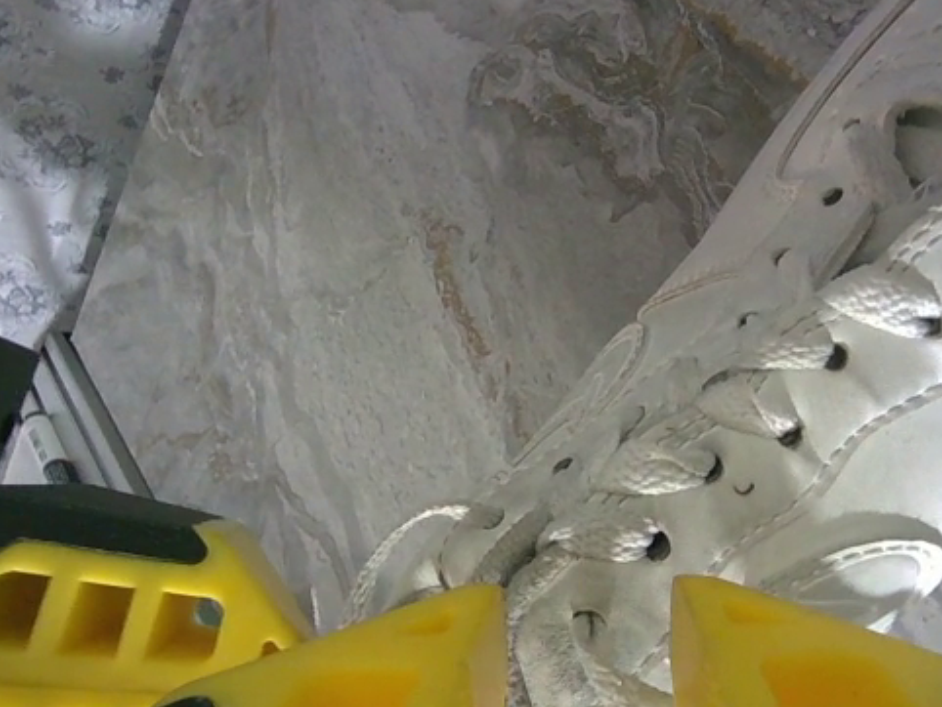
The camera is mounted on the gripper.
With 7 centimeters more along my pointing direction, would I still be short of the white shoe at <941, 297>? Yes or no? No
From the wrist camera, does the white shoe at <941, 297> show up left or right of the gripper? right
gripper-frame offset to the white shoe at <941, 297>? Right by 5.0 centimeters, up by 3.0 centimeters, forward by 3.0 centimeters
